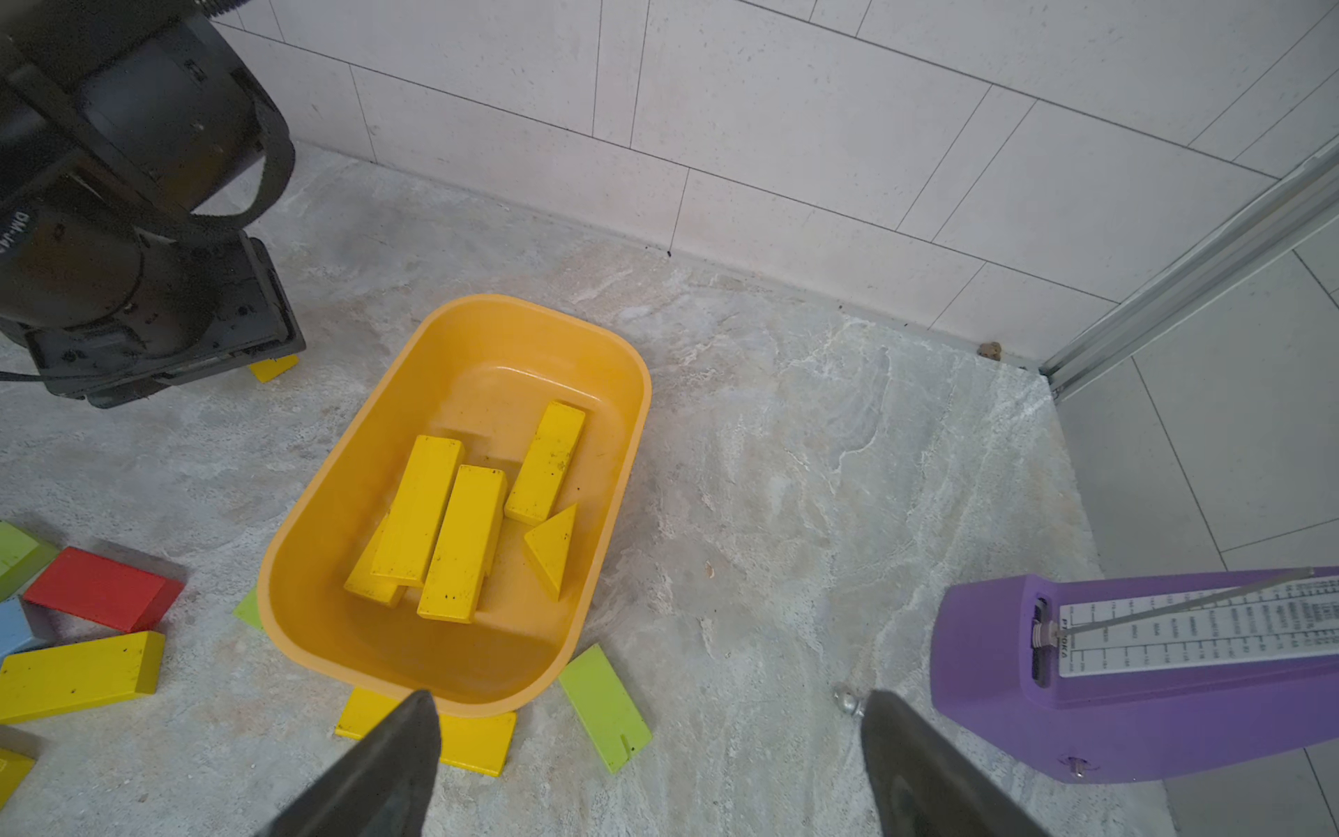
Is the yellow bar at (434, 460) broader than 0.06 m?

nope

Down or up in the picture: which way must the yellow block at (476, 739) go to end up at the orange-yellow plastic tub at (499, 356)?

up

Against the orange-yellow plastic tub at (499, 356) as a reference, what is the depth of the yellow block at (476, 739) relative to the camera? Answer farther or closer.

closer

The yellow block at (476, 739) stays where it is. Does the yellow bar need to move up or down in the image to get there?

down

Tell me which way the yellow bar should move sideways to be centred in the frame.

right

